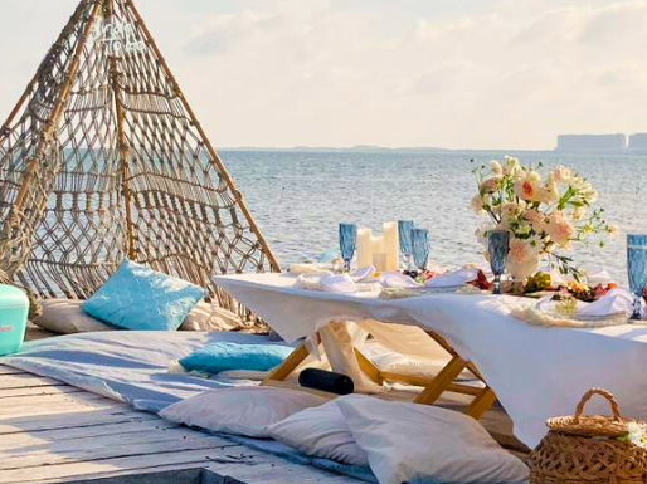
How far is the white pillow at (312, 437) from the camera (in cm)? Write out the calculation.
Opposite edges: (270, 426), (367, 463)
Real size: about 35.2 cm
Size in the image = sqrt((367 - 270)^2 + (463 - 426)^2) = 104 px
Focal length: about 1390 px
Distance from the camera = focal length * real size / size in the image = 1390 * 35.2 / 104 = 470.5 cm
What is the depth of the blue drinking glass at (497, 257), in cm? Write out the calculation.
Opposite edges: (497, 229), (497, 293)
Real size: about 22.6 cm
Size in the image = 293 - 229 = 64 px
Distance from the camera = focal length * real size / size in the image = 1390 * 22.6 / 64 = 490.8 cm
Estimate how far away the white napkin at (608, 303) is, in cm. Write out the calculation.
Opposite edges: (577, 307), (635, 306)
Real size: about 18.6 cm
Size in the image = sqrt((635 - 577)^2 + (307 - 306)^2) = 58 px
Distance from the camera = focal length * real size / size in the image = 1390 * 18.6 / 58 = 445.8 cm
